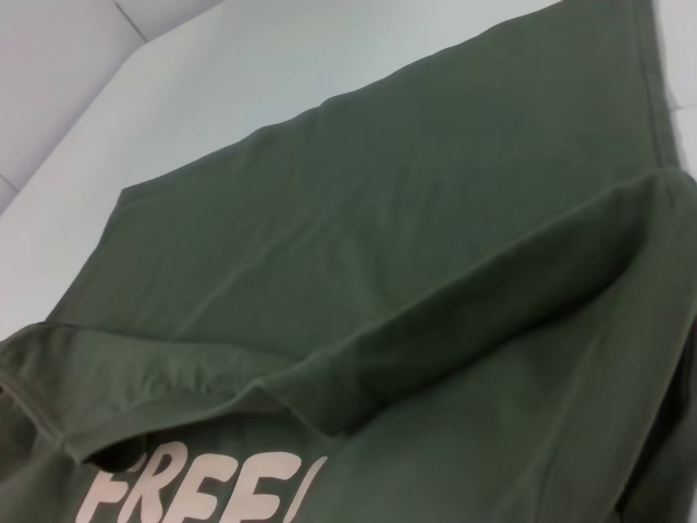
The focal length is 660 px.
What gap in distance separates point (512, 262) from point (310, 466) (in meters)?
0.134

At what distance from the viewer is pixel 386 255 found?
0.390 meters

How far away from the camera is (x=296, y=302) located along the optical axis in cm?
40.8

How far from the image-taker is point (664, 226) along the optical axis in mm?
286

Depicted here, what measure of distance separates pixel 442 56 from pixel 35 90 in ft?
2.505

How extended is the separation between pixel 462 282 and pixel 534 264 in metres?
0.033

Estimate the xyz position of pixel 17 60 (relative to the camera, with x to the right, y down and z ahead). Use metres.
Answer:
(-0.515, -0.313, 1.019)

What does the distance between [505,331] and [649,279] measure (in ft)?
0.209

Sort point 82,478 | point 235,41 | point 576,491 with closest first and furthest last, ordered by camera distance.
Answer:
1. point 576,491
2. point 82,478
3. point 235,41

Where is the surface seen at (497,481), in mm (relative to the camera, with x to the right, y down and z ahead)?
(55, 84, 257)

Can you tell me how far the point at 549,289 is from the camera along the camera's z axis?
11.75 inches

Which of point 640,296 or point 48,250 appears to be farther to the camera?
point 48,250

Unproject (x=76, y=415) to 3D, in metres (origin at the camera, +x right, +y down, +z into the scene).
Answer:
(-0.190, 0.103, 0.455)

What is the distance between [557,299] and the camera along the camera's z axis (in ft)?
0.975

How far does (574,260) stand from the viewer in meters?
0.295

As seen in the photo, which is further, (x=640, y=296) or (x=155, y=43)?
(x=155, y=43)

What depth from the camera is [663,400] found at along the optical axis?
0.813 feet

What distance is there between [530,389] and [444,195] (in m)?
0.159

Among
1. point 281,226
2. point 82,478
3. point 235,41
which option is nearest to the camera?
point 82,478

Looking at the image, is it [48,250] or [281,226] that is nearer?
[281,226]

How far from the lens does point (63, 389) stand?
1.608 feet

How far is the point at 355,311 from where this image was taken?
371 millimetres

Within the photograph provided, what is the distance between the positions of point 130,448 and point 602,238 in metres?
0.293
